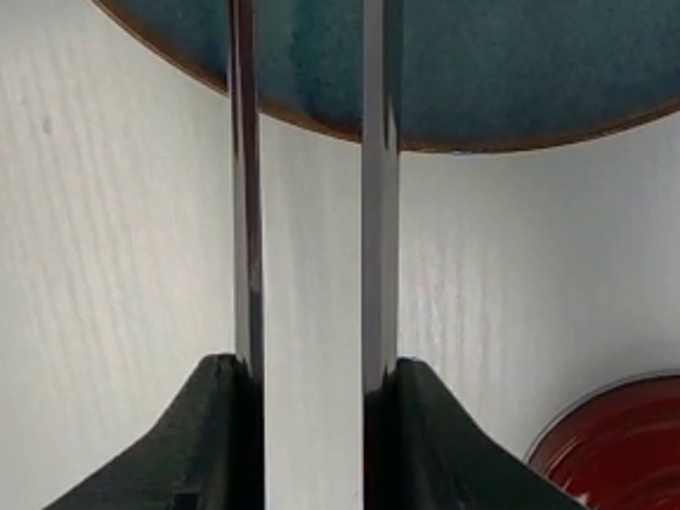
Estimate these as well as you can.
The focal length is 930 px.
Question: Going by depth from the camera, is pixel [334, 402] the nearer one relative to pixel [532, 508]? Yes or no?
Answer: No.

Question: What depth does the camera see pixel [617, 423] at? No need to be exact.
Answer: 10 inches.

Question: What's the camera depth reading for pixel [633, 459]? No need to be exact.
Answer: 9 inches.

